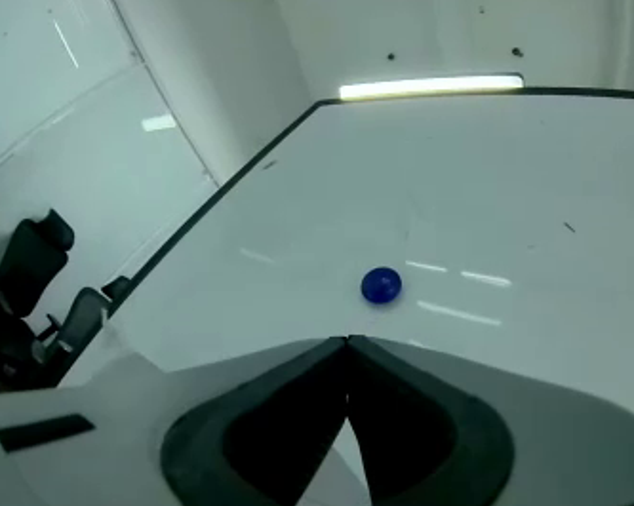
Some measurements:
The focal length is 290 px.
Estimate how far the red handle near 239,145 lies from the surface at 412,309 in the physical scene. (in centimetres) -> red handle not visible
Find the depth of the surface at 130,234. (in centimetres) -> approximately 229.5 cm
Where in the image can you see the magnet? -> 381,284
